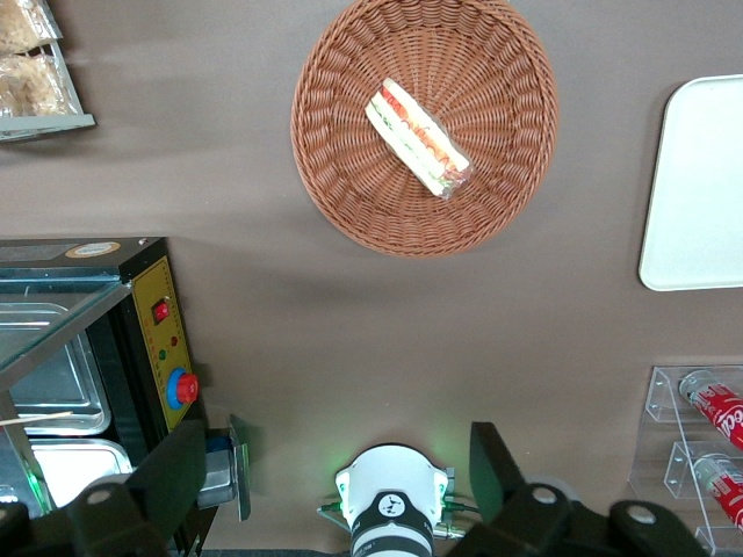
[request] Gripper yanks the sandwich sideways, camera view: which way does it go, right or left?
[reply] left
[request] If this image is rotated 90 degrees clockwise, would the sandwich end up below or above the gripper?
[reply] below
